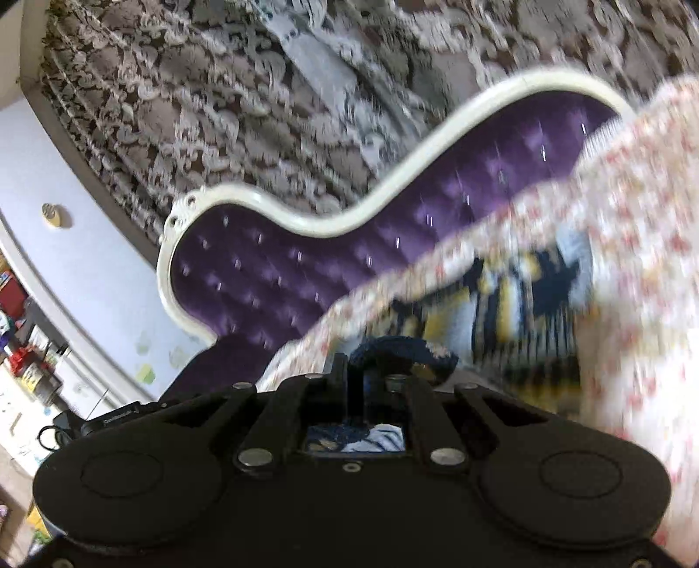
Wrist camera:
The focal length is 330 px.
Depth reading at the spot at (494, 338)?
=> around 12.7 in
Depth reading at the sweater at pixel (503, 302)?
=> around 13.8 in
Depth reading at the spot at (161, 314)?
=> around 37.3 in
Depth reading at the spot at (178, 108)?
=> around 28.6 in
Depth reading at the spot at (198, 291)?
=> around 34.4 in
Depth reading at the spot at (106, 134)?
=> around 30.5 in
